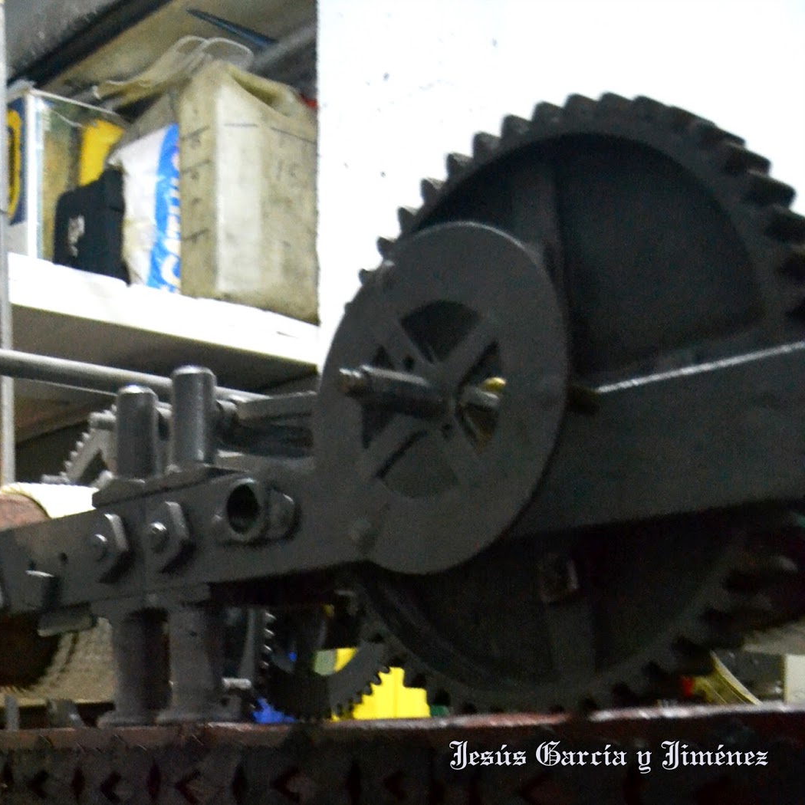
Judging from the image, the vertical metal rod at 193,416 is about 0.3 feet long.
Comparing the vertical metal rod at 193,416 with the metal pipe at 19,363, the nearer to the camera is the vertical metal rod.
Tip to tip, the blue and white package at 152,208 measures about 1.0 feet.
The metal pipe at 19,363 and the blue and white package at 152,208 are 6.3 feet apart.
